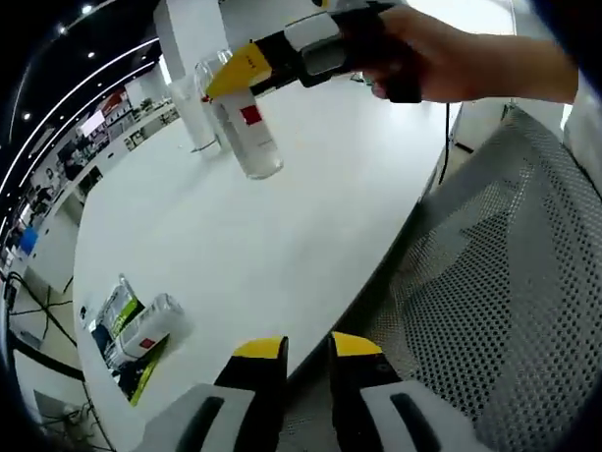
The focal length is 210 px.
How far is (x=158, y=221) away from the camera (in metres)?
0.28

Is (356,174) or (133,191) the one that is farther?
(133,191)

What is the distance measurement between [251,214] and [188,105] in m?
0.25

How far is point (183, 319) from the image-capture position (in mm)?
168

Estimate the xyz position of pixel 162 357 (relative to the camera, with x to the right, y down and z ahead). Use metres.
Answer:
(-0.141, 0.128, 0.142)

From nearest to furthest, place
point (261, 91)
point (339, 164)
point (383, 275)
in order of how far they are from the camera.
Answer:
point (261, 91) → point (383, 275) → point (339, 164)

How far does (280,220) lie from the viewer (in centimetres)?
23.7

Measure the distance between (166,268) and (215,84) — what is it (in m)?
0.21

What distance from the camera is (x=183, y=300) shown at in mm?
184

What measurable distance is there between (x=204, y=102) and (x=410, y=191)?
0.38 meters

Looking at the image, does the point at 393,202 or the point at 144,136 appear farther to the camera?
the point at 144,136

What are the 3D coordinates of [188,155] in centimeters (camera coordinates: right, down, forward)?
(-27.5, -17.6, 43.4)

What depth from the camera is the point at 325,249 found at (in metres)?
0.20

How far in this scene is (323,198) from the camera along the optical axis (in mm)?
251

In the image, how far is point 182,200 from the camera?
0.30m

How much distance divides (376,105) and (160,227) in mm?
592

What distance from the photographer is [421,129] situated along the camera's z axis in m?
0.37
